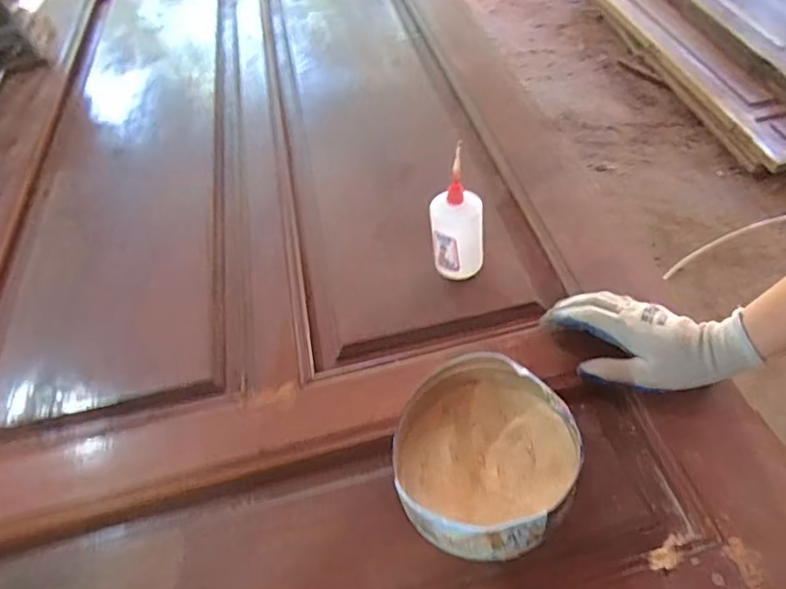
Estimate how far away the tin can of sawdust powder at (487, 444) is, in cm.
47.6
